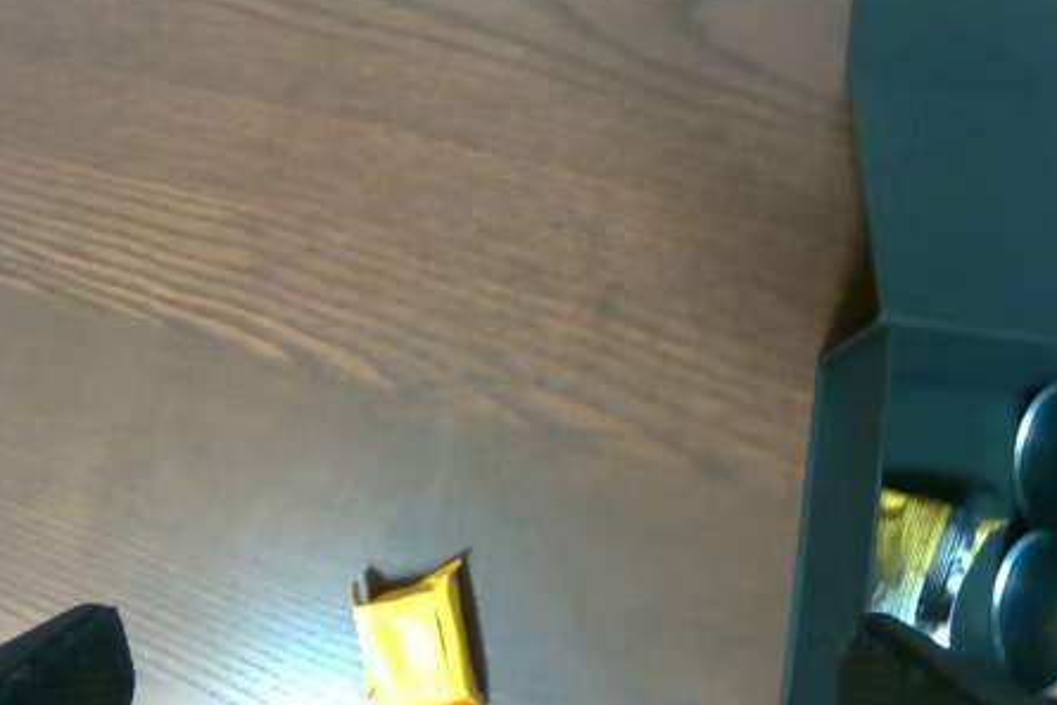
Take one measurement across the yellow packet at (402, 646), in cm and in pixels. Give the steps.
Real size ≈ 4.9 cm
Edges: (363, 652), (466, 638)
Size in pixels = √((466 - 363)² + (652 - 638)²) = 104 px
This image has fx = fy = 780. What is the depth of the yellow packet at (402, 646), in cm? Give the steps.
Depth = focal length × real size / size in pixels = 780 × 4.9 / 104 = 36.8 cm
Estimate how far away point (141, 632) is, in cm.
40.7
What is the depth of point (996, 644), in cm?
34.9
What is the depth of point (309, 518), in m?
0.407
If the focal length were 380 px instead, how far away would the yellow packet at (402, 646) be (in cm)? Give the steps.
Depth = focal length × real size / size in pixels = 380 × 4.9 / 104 = 17.9 cm
